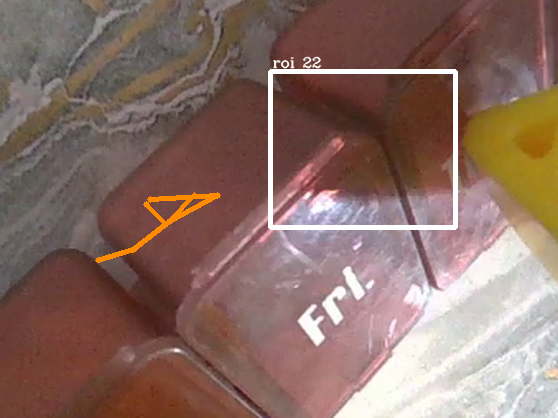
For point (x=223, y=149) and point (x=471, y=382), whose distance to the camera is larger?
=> point (x=471, y=382)
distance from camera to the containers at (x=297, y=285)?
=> 6.9 cm
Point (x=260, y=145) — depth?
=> 7.0 cm
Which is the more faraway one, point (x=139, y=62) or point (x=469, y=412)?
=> point (x=469, y=412)
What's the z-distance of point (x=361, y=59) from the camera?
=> 7.2 cm
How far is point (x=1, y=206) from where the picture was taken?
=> 8.4 cm
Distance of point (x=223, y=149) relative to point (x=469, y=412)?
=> 7.5 cm
